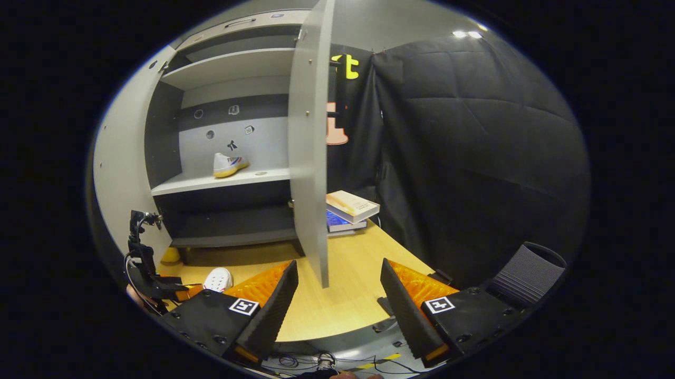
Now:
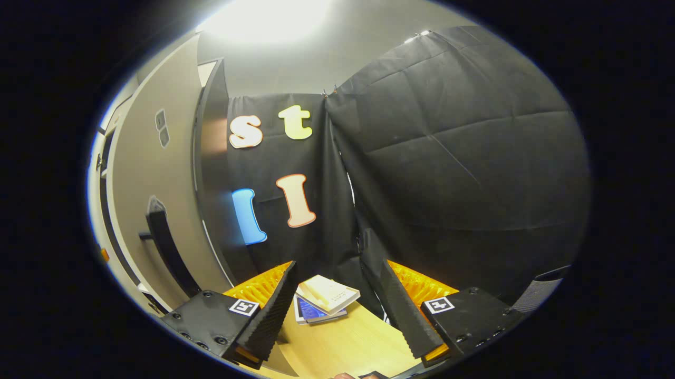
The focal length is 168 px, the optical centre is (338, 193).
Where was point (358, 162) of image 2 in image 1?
[395, 106]
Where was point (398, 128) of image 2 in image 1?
[435, 87]
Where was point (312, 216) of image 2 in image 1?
[345, 138]
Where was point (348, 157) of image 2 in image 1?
[385, 100]
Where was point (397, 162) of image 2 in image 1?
[429, 110]
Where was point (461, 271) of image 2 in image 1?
[462, 208]
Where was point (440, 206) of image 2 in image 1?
[455, 148]
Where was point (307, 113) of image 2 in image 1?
[356, 62]
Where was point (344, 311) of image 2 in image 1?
[364, 223]
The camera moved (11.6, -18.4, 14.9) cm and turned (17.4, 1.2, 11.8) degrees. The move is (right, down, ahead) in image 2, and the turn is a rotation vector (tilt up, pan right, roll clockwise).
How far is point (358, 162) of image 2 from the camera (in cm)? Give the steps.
Match in image 1: (395, 106)
Lens distortion: too large to triangulate
Depth by eye ≈ 81.0 cm
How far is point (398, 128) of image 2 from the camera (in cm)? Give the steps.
Match in image 1: (435, 87)
Lens distortion: too large to triangulate
Depth by eye ≈ 57.3 cm
